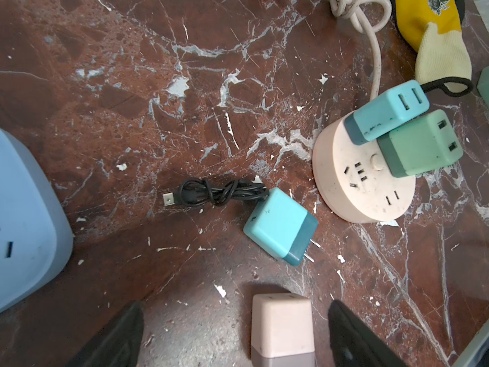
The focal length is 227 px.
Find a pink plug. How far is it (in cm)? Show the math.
Position in the image: (281, 330)
Endpoints: (250, 341), (313, 338)
Apparent span = √((313 − 250)² + (341 − 338)²) = 63 px
Physical span ≈ 4.5 cm
Distance from the camera = focal length × physical span / apparent span = 227 × 4.5 / 63 = 16.2 cm
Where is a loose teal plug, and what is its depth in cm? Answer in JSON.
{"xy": [280, 225], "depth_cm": 17.0}
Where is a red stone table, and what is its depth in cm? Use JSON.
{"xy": [123, 88], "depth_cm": 17.7}
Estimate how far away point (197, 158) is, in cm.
18.6
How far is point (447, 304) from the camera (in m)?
0.247
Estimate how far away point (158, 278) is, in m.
0.161
